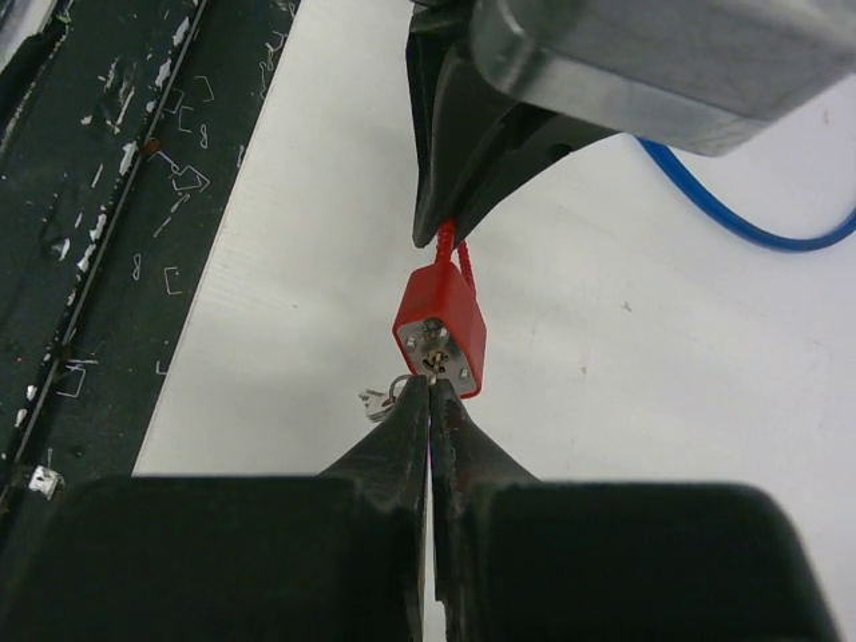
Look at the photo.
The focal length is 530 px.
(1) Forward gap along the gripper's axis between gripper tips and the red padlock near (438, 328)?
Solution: 15mm
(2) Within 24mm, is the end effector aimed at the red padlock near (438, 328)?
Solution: Yes
